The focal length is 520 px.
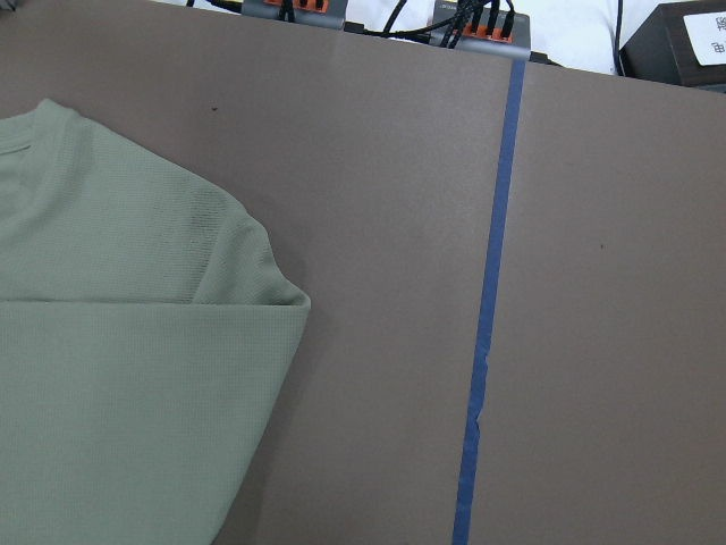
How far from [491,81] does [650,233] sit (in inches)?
6.34

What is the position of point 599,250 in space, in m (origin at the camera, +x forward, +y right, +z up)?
(0.373, 0.167, 0.015)

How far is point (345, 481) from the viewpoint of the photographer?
33.6 cm

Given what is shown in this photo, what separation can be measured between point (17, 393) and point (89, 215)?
0.125 metres

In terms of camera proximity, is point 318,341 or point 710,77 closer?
point 318,341

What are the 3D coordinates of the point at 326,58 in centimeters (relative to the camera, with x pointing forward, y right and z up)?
(39.5, -2.9, 16.0)

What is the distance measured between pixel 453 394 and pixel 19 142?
349 mm

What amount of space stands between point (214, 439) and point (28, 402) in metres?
0.122

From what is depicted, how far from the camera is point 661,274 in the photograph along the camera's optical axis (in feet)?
1.220

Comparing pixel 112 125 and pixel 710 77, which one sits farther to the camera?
pixel 710 77

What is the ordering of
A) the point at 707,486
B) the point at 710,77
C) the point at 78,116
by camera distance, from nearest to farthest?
the point at 707,486 < the point at 78,116 < the point at 710,77

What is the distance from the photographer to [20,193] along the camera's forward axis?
0.363 meters

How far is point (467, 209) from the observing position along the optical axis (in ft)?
1.233

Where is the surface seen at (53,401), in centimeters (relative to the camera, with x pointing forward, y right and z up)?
(33.6, -19.9, -8.4)

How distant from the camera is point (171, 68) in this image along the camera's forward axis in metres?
0.389

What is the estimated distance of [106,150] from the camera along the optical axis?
1.216 ft

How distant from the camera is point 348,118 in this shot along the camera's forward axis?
15.21 inches

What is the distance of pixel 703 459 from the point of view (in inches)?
13.67

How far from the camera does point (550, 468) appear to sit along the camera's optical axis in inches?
13.47

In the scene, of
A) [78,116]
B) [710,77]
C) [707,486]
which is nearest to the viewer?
[707,486]

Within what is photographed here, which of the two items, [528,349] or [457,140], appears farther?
[457,140]

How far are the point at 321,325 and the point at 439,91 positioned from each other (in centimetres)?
19.5

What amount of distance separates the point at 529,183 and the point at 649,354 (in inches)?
5.70
